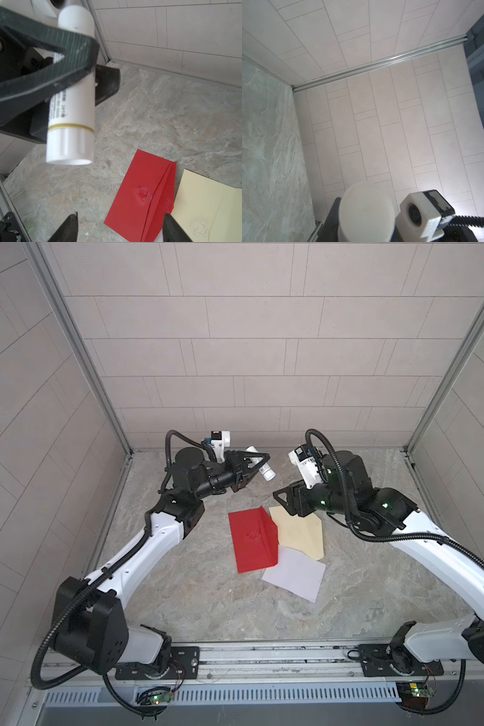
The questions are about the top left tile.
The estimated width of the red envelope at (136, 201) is 14.8 cm.
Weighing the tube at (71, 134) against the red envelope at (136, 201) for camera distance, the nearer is the tube.
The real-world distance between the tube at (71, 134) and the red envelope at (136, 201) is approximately 36.3 cm.
